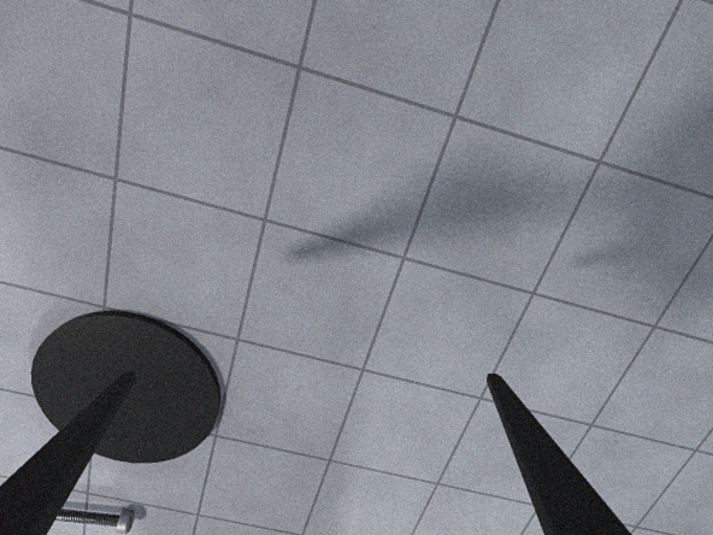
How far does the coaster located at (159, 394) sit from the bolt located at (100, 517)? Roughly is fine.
about 90 mm

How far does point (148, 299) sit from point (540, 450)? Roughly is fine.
about 163 mm

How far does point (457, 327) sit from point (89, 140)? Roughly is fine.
about 165 mm

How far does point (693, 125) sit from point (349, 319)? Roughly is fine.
about 151 mm

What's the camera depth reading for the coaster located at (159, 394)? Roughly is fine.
about 218 mm

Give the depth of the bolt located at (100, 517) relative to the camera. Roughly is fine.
about 248 mm

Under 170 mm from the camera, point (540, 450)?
yes

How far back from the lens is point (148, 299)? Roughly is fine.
about 202 mm

